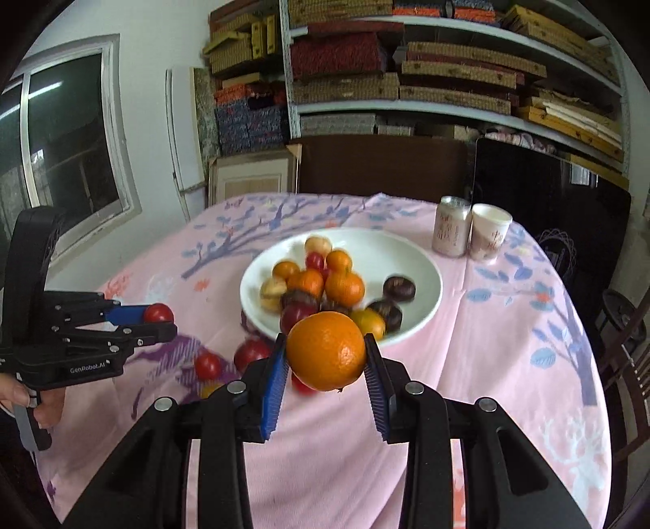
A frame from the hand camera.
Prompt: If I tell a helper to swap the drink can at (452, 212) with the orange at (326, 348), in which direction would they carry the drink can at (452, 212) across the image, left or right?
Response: Left.

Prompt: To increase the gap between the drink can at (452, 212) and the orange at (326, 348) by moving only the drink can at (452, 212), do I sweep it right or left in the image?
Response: Right.

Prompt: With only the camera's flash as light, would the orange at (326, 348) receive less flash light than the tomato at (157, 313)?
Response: No.

